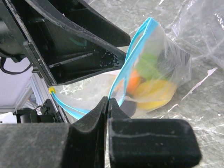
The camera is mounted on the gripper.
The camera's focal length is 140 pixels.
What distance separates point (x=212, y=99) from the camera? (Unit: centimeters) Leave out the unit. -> 28.7
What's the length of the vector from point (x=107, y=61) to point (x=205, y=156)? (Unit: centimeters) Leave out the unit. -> 29.4
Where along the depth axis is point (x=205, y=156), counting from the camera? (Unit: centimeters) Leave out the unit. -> 27.9
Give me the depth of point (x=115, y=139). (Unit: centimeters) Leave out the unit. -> 3.2
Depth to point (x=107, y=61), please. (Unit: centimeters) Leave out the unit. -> 14.0
